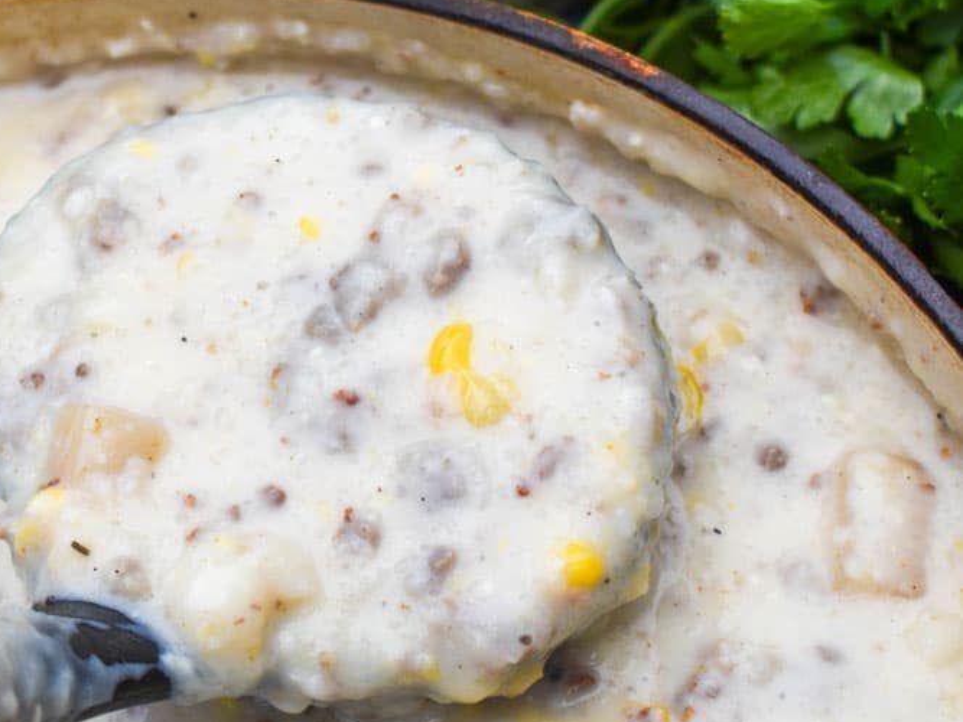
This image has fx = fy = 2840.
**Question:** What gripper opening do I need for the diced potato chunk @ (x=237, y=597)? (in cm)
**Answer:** roughly 1.4 cm

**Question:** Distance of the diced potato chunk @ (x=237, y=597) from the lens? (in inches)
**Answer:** roughly 13.7 in

